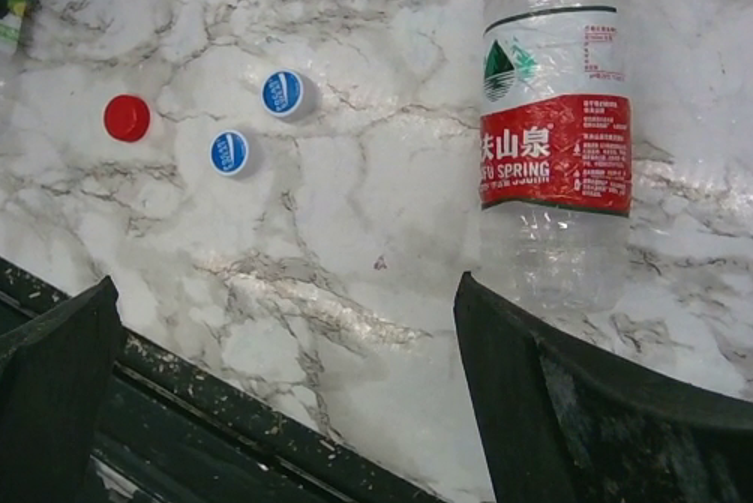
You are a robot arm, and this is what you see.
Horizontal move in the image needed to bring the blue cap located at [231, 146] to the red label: right.
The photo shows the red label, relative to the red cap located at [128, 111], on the right.
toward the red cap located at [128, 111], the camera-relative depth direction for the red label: farther
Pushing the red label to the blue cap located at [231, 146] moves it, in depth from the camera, farther
